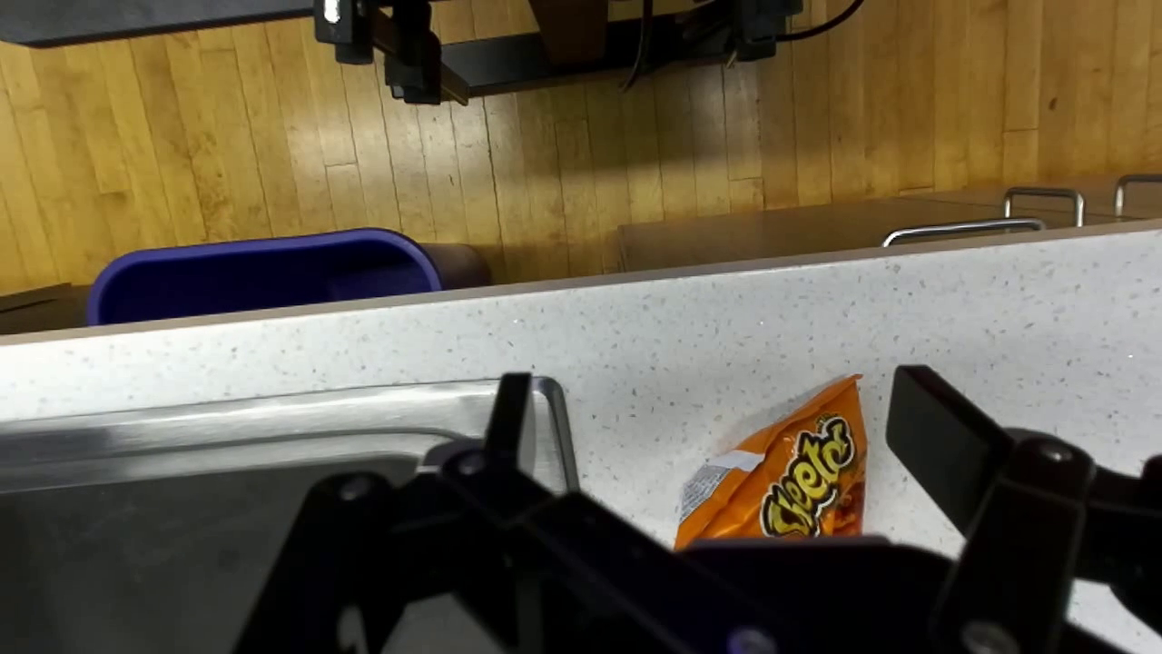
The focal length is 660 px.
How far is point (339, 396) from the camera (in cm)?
33.6
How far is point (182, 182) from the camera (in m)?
1.17
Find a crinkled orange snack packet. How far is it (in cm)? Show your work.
Position in the image: (781, 487)
Opposite edges: (703, 466), (865, 454)
Apparent size = √((865 - 703)² + (466 - 454)²) = 162 px
Physical size ≈ 7.4 cm
Depth = focal length × physical size / apparent size = 660 × 7.4 / 162 = 30.1 cm
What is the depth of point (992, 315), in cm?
32.2
